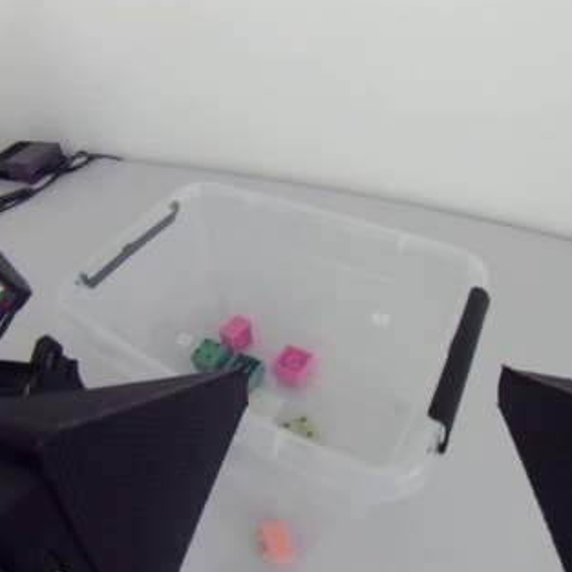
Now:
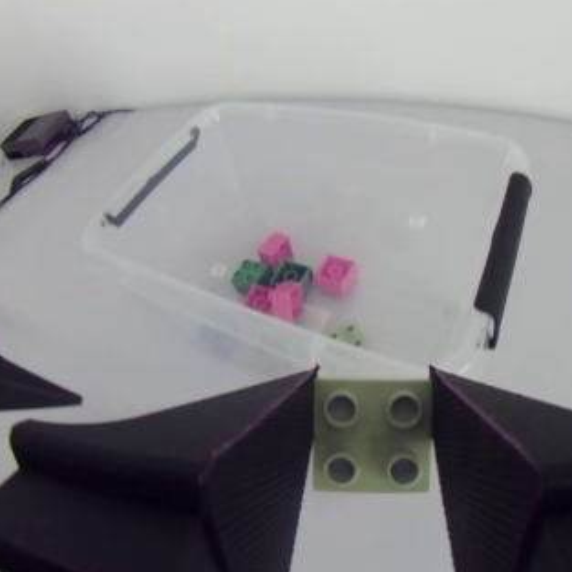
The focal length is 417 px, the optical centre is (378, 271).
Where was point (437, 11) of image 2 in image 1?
[424, 113]
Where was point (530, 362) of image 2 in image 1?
[477, 472]
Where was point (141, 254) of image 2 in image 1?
[109, 317]
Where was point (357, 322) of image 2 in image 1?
[310, 413]
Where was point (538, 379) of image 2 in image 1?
[482, 483]
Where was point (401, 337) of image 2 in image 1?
[350, 432]
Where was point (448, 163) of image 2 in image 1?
[413, 274]
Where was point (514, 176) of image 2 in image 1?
[474, 290]
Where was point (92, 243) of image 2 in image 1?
[65, 300]
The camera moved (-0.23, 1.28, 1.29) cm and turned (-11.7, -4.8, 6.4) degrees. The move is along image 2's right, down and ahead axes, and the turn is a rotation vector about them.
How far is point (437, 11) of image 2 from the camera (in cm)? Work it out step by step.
In image 1: (424, 113)
Lens distortion: too large to triangulate
Estimated depth ~ 50.7 cm
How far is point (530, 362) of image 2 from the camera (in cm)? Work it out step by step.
In image 1: (477, 472)
Lens distortion: too large to triangulate
Estimated depth ~ 35.2 cm
